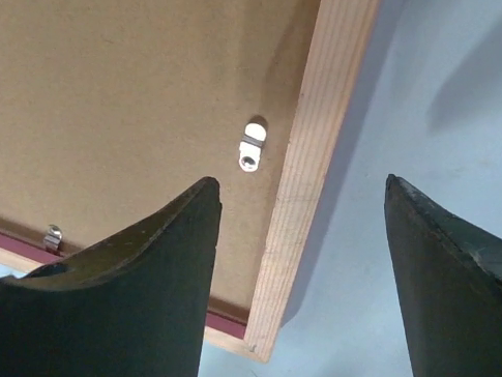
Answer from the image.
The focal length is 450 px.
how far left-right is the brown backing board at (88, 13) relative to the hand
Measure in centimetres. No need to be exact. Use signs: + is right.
-7
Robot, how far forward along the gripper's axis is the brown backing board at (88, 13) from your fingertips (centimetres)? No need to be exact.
5
